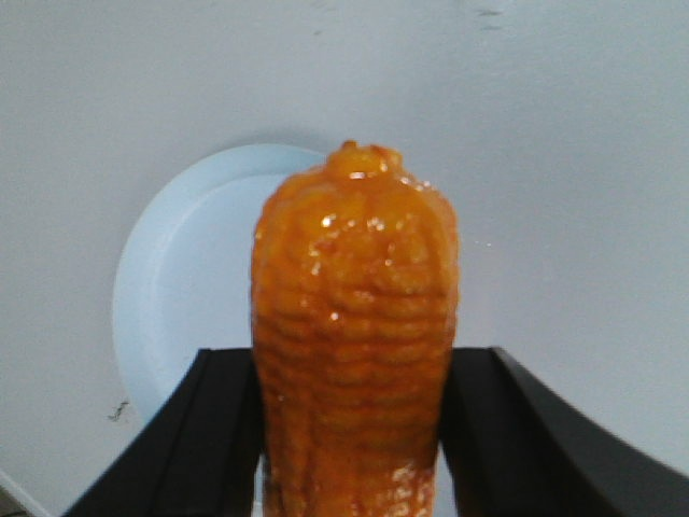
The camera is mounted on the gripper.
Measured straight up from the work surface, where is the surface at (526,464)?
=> 179 millimeters
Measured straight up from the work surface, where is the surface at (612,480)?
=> 188 millimeters
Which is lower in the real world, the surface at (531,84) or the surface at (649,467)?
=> The surface at (531,84)
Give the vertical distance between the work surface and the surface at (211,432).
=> 191 millimeters
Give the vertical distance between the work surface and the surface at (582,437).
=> 179 millimeters
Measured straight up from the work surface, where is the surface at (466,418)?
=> 172 millimeters
